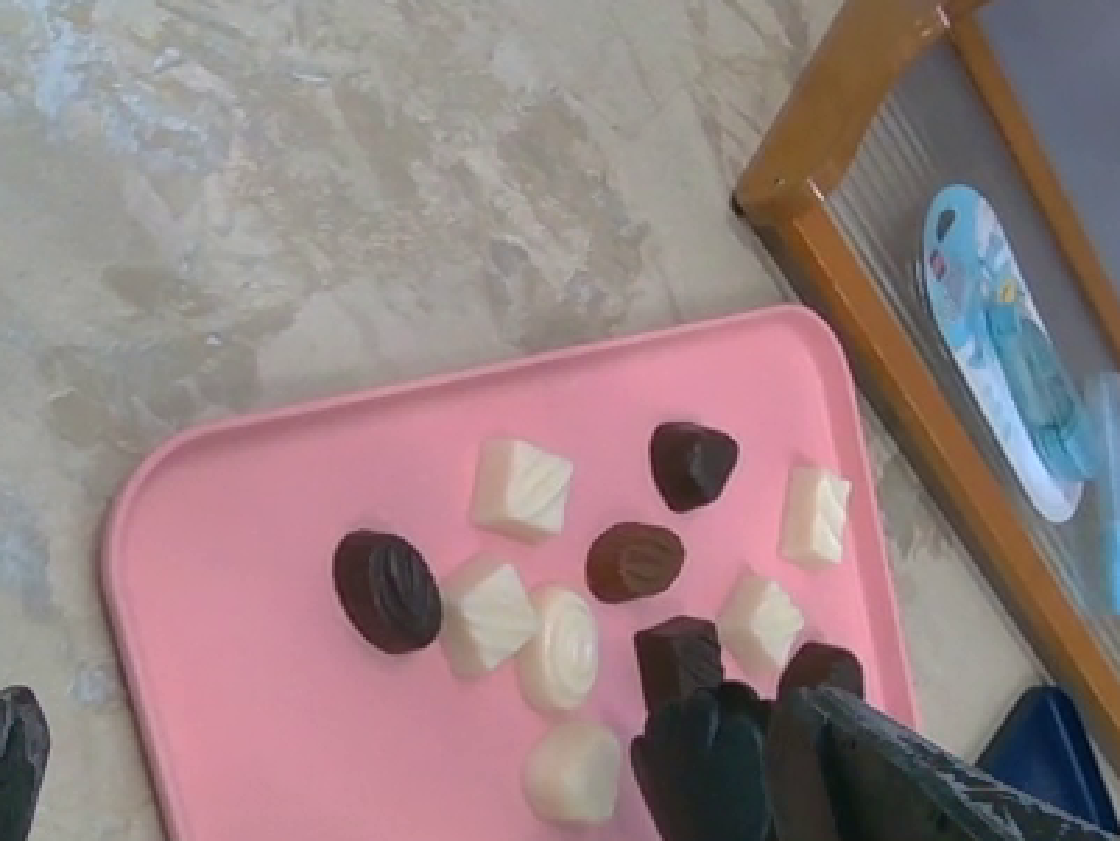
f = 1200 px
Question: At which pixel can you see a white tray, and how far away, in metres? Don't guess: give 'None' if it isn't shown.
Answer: None

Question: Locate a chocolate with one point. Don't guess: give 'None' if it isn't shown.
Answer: column 523, row 484

